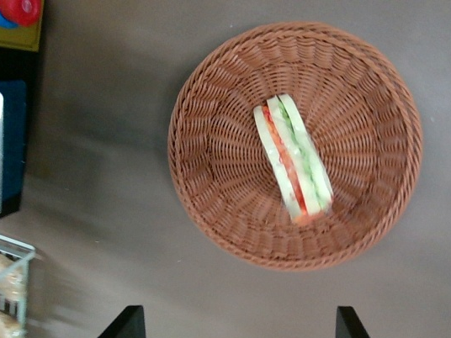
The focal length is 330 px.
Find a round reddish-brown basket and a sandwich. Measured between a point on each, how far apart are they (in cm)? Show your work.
Round reddish-brown basket: at (207, 101), depth ≈ 39.2 cm
Sandwich: at (292, 159), depth ≈ 34.3 cm
Offset across the image ≈ 12.5 cm
Depth offset = 39.2 - 34.3 = 4.9 cm
Distance = sqrt(offset across the image^2 + depth offset^2) = sqrt(12.5^2 + 4.9^2) = 13.4 cm
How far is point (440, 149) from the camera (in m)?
0.409
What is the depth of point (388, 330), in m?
0.522
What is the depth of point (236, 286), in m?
0.521
